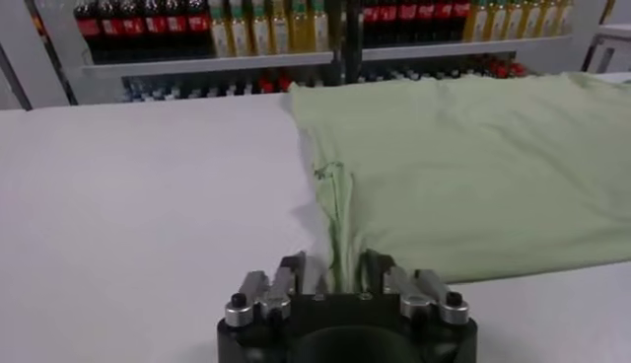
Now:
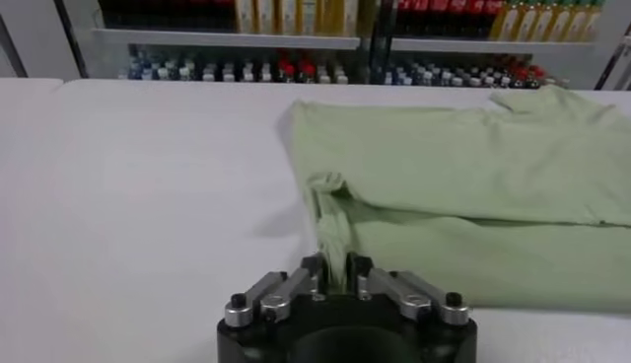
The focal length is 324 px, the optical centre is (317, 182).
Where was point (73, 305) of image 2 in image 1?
out of view
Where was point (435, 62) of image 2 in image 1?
[414, 68]
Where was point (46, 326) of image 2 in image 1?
out of view
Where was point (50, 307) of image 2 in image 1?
out of view
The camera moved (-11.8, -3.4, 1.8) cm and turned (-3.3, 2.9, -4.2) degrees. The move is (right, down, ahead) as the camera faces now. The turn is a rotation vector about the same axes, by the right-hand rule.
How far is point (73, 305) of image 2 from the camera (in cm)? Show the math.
In image 1: out of view, so can't triangulate
Depth ≈ 20.5 cm
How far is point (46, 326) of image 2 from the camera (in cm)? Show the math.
In image 1: out of view, so can't triangulate
Depth ≈ 19.4 cm
